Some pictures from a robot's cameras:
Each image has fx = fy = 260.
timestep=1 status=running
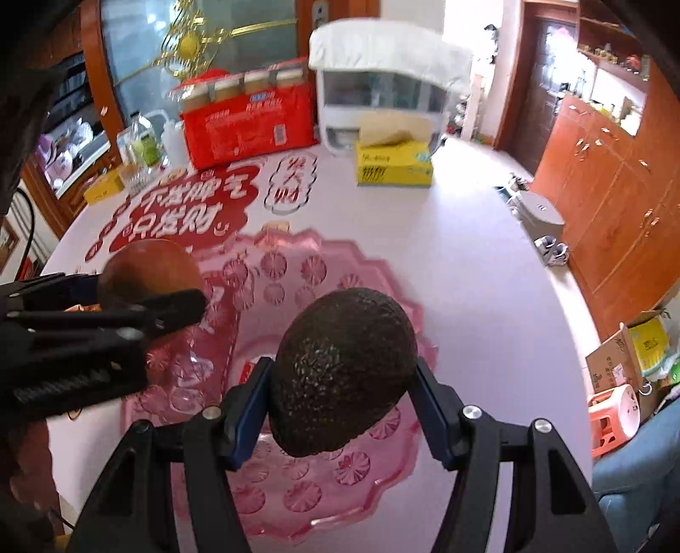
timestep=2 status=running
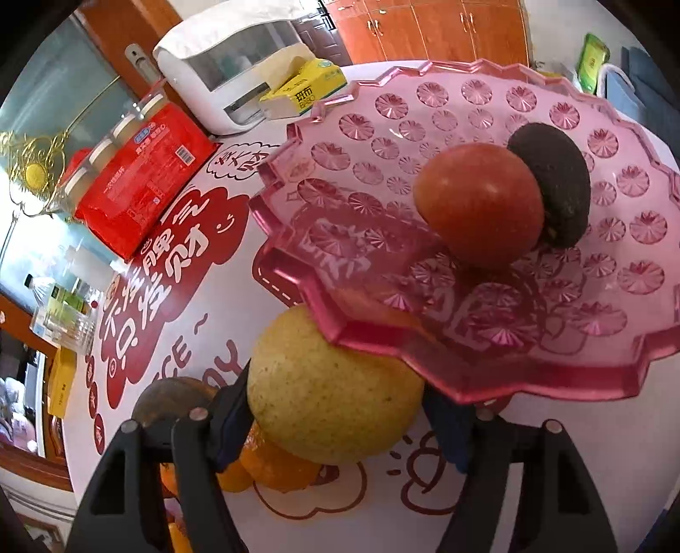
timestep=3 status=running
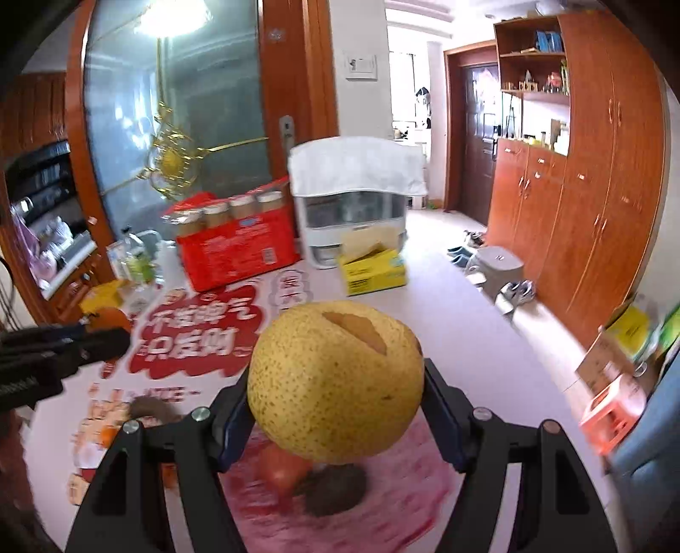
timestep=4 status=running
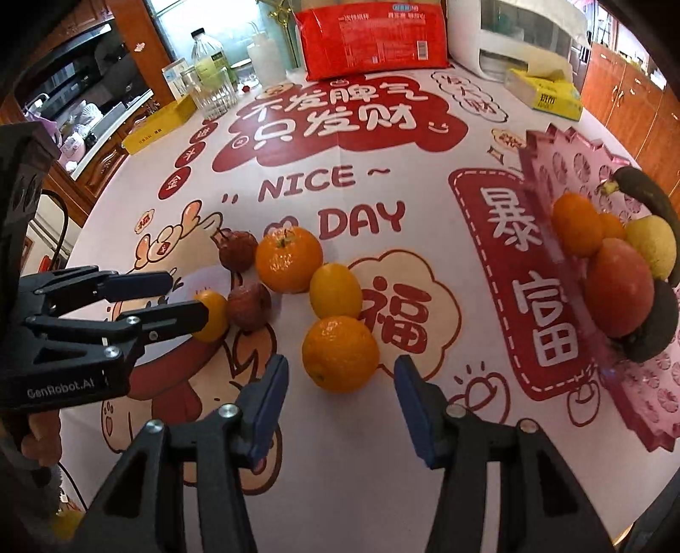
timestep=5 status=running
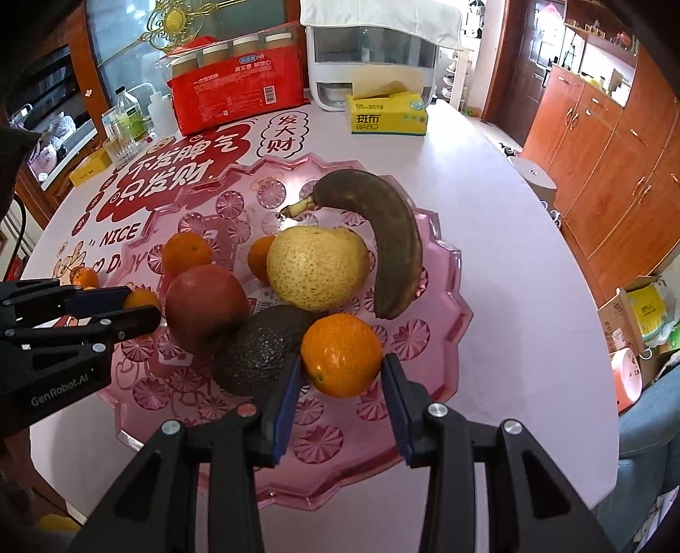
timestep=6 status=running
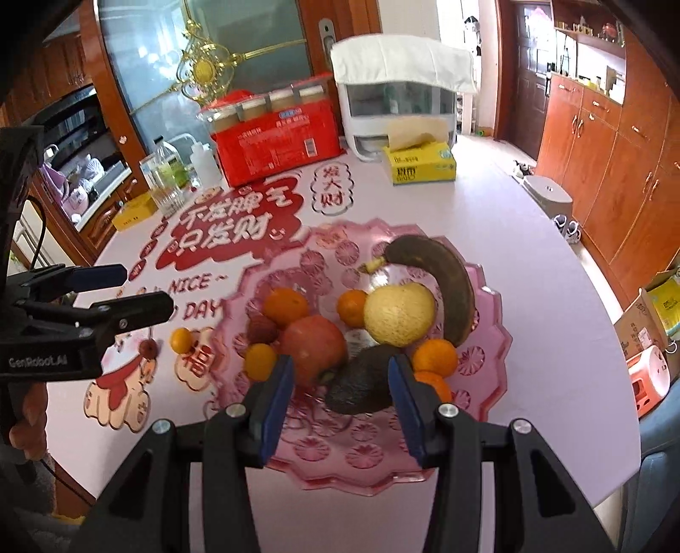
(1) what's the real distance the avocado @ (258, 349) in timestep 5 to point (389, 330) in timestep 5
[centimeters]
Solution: approx. 8.7 cm
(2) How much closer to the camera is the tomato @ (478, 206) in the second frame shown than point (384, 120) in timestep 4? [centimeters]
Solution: 17.2 cm
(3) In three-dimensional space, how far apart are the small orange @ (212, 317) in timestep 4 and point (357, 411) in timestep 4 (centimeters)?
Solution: approx. 10.7 cm
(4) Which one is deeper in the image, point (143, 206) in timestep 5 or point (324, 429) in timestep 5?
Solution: point (143, 206) in timestep 5
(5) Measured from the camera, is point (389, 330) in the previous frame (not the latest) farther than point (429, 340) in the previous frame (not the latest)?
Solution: yep
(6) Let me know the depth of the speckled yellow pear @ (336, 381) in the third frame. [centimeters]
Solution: approx. 7.7 cm
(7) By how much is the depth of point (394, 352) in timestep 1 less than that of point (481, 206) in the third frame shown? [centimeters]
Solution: 247.4 cm
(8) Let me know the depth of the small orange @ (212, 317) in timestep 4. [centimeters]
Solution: approx. 15.3 cm
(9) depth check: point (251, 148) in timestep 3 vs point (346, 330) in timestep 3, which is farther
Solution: point (251, 148) in timestep 3
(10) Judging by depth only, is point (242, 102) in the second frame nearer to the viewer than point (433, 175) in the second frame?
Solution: nope
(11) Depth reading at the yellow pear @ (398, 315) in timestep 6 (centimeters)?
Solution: approx. 21.3 cm
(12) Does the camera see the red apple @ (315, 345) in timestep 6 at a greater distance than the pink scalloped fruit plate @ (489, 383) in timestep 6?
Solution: yep
